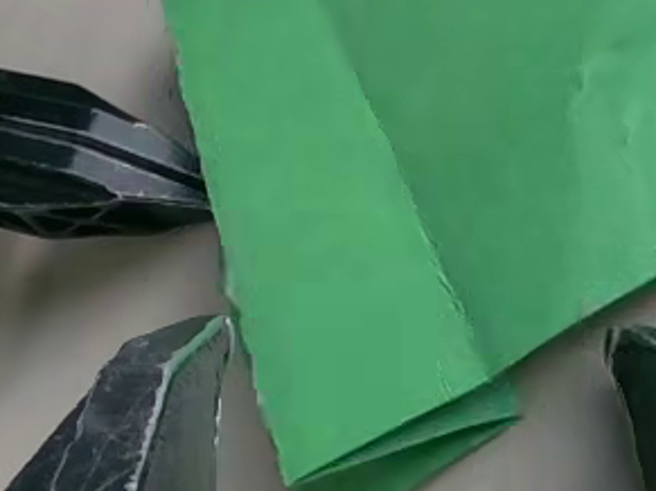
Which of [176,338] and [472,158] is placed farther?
[472,158]

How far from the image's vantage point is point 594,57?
0.124m

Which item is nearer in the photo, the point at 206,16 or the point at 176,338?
the point at 176,338

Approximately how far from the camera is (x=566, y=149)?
120 millimetres

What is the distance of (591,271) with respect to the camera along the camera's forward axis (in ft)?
0.365

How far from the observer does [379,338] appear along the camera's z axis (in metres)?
0.119

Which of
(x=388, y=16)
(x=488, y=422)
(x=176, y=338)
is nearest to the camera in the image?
(x=176, y=338)

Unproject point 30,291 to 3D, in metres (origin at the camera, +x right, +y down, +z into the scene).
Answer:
(-0.075, 0.012, 0.227)

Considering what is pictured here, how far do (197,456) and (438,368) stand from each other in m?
0.042

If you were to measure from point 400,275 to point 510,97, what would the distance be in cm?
3.2

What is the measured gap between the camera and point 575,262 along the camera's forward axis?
11.3 cm

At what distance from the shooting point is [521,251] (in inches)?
4.62

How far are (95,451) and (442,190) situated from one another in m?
0.072

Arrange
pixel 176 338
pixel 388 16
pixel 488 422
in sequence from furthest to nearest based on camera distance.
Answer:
1. pixel 388 16
2. pixel 488 422
3. pixel 176 338

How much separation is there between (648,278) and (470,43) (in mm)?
51

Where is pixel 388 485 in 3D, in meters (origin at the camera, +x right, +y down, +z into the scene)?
(0.009, 0.033, 0.123)

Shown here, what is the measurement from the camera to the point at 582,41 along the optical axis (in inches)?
5.01

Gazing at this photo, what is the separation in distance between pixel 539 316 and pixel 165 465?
0.057 m

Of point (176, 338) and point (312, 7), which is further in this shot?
point (312, 7)

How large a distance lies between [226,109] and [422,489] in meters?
0.073

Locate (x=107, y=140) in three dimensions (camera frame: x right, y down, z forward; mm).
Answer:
(-45, -21, 184)

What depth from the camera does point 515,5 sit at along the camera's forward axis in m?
0.139

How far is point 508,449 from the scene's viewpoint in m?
0.114
